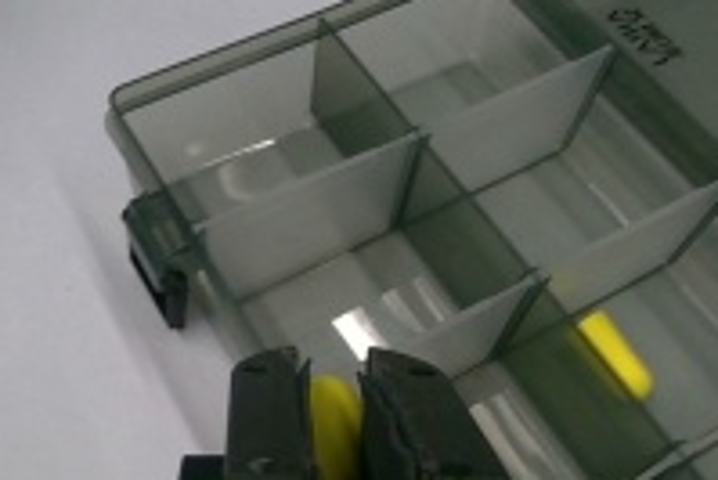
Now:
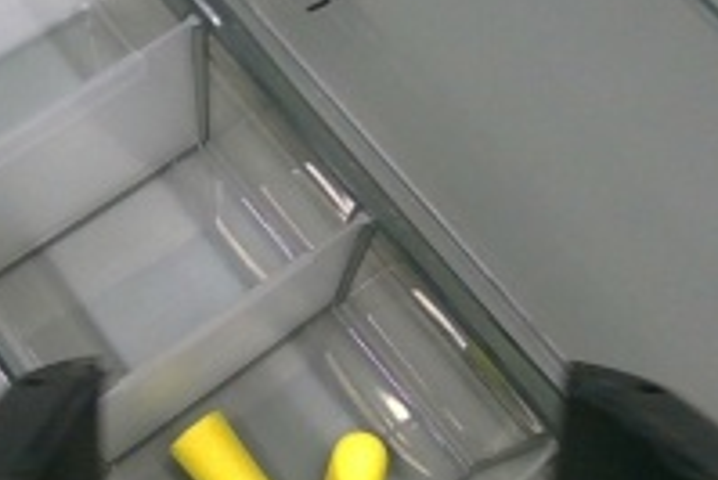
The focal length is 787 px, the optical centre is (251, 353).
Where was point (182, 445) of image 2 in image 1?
[582, 328]
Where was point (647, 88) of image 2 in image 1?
out of view
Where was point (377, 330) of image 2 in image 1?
[697, 287]
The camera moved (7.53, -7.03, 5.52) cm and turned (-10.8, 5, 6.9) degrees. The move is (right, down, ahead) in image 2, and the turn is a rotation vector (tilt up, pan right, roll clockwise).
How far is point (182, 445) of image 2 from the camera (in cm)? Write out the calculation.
Match in image 1: (582, 328)
Lens distortion: small
Without the rotation = (582, 328) rotated by (10.8, -5, -6.9) degrees = (498, 144)
Disparity in x = 498 - 182 = 316 px
Pixels from centre = 498 - 251 = 247 px
Depth = (focal length * move right - pixels from centre * move ahead) / disparity = (787 * 7.53 - 247 * 5.52) / 316 = (5926.11 - 1363.44) / 316 = 4562.67 / 316 = 14.4 cm
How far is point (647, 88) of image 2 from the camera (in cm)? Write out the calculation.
Match in image 1: out of view, so can't triangulate
Depth ≈ 18.7 cm
